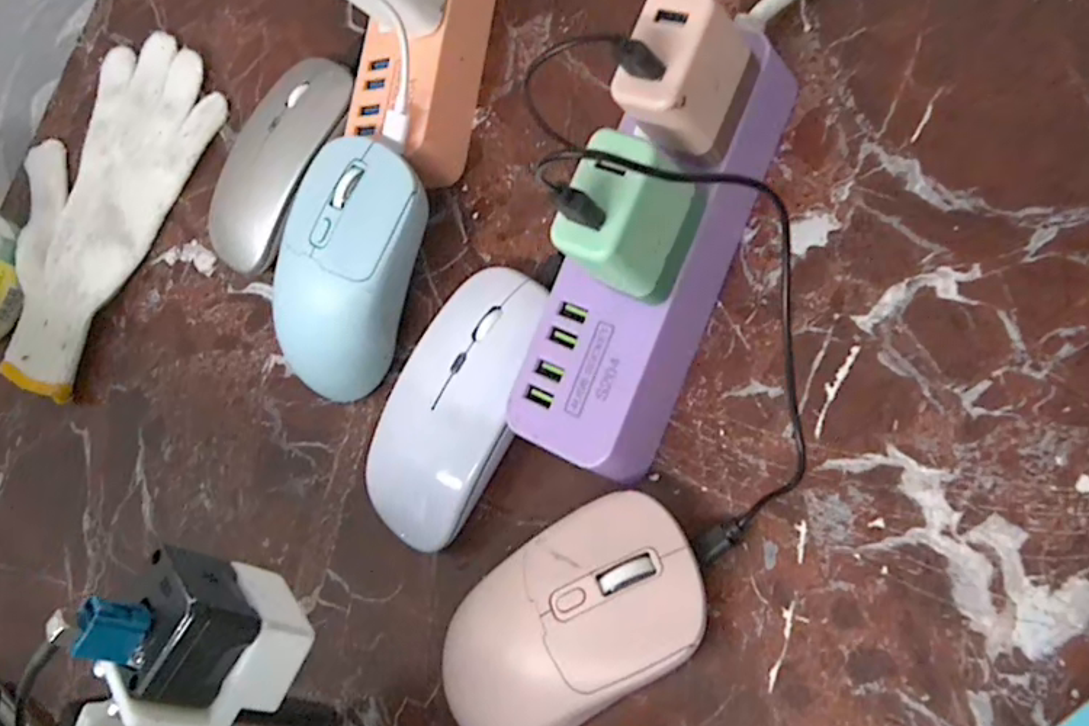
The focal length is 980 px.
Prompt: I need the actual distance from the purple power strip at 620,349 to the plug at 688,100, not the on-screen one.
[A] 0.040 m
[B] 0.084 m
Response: B

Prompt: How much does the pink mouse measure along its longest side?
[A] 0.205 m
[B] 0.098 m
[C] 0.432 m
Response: B

